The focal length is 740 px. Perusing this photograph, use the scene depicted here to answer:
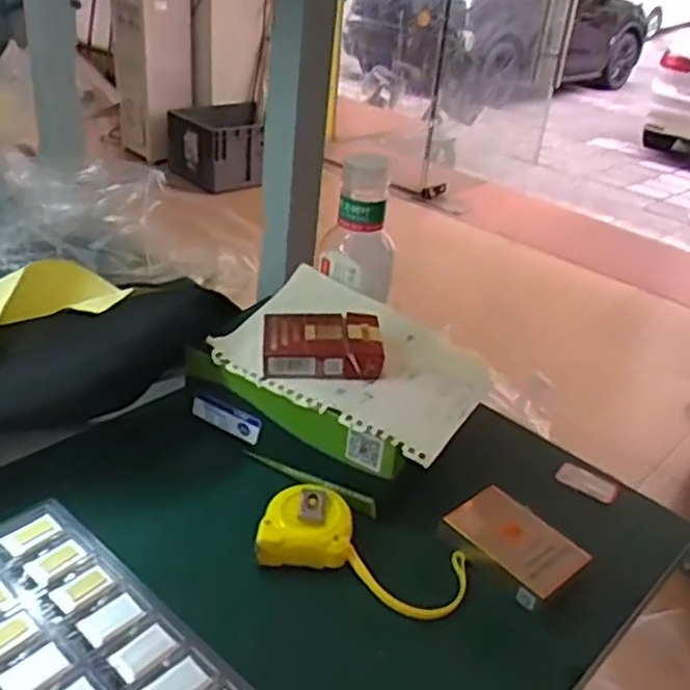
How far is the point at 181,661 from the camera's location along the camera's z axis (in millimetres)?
362

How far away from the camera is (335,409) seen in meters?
0.517

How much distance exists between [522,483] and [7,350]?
17.03 inches

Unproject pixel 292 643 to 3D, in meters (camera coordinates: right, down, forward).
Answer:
(-0.033, 0.189, 0.465)

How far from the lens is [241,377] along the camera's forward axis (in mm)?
552

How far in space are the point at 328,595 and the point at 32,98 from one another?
2.410ft

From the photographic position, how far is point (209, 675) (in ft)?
1.169

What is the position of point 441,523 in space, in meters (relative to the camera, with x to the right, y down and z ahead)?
(0.068, 0.126, 0.521)

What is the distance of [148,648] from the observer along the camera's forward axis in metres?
0.366

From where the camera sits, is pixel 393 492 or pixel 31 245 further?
pixel 31 245

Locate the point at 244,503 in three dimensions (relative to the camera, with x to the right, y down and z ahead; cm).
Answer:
(-7.0, 11.1, 51.3)

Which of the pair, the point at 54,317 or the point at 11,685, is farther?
the point at 54,317

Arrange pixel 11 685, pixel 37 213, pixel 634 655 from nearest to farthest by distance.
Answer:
1. pixel 11 685
2. pixel 37 213
3. pixel 634 655

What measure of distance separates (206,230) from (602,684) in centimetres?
103.1

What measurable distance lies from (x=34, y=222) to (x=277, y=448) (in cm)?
37.0

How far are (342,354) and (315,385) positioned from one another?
0.030 meters

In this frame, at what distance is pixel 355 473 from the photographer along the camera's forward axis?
538 mm

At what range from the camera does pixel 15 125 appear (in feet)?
3.053

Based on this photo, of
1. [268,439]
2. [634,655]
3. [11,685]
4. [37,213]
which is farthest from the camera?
[634,655]

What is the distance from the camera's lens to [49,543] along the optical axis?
417mm

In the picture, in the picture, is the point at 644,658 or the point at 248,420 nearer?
the point at 248,420

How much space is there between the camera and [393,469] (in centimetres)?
50.8

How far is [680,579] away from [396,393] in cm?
104.5
